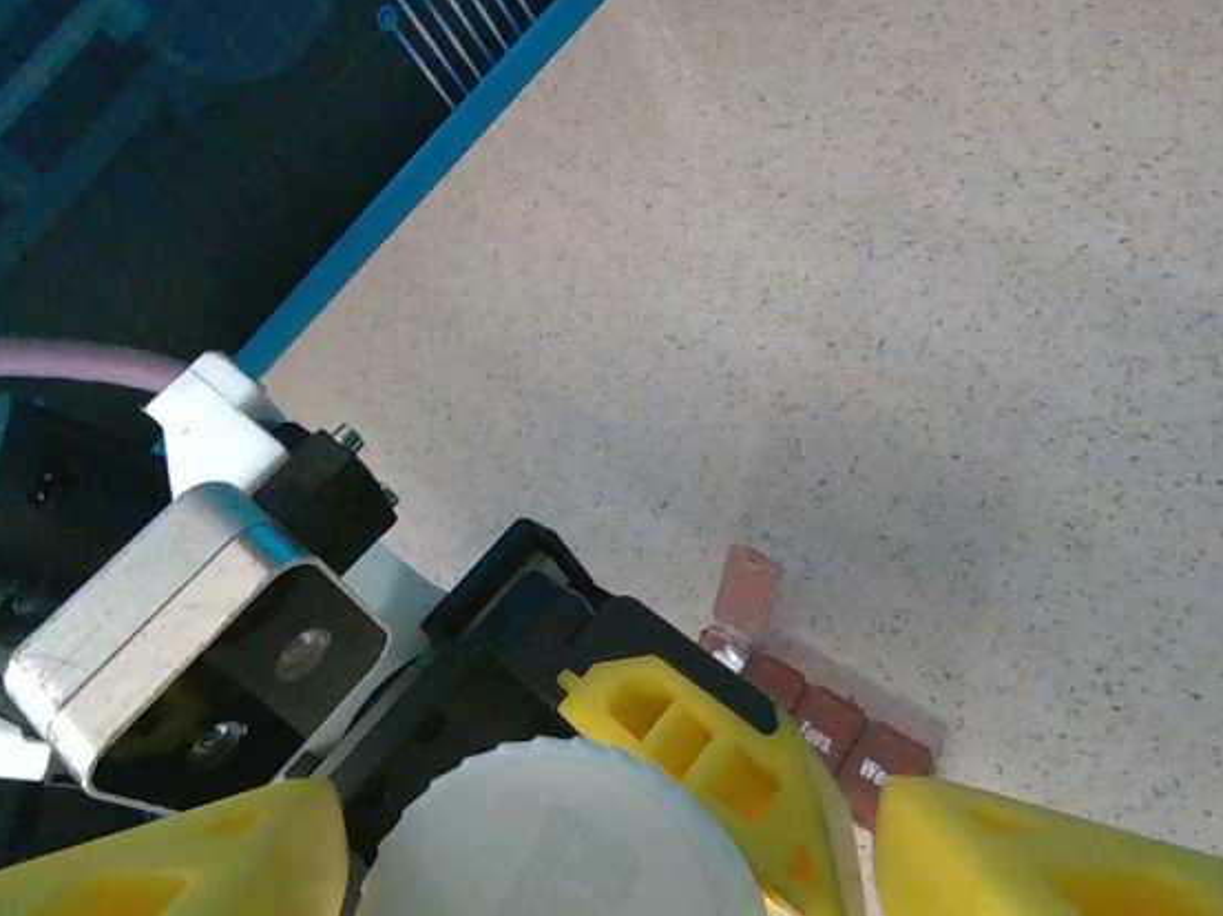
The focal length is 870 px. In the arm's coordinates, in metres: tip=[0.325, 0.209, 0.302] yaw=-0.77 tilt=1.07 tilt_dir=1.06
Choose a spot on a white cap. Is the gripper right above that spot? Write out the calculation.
White cap: at (556, 883)
Going straight down, the gripper lands at: (608, 821)
Gap right in the image ≈ -0.002 m
Gap up in the image ≈ -0.007 m
Image right, in the arm's axes = (cos(yaw), sin(yaw)) = (cos(-0.77), sin(-0.77)) = (0.718, -0.696)
Image up, in the arm's axes = (-sin(yaw), cos(yaw)) = (0.696, 0.718)
Move = gap right × image right + gap up × image up = -0.002 × (0.718, -0.696) + (-0.007) × (0.696, 0.718) = (-0.006, -0.004) m
Goal = tip + move = (0.325, 0.209) + (-0.006, -0.004) = (0.319, 0.205) m
Length of the move = √((-0.006)² + (-0.004)²) = 0.007 m
Lined up (within 0.02 m)? 0.007 < 0.02, so yes
